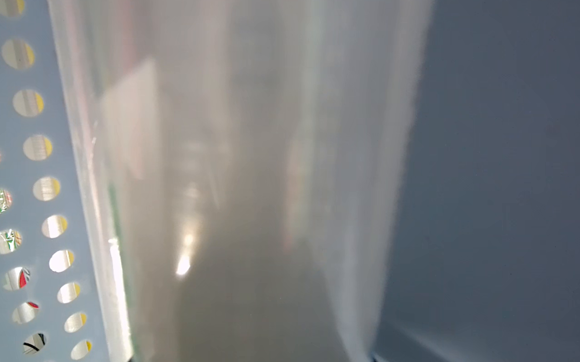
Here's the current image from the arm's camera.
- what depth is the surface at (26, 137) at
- Approx. 9.4 cm.
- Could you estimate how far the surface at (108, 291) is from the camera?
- Approx. 12.4 cm.
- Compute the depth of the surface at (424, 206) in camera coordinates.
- Approx. 8.5 cm.
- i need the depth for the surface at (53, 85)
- Approx. 9.8 cm.
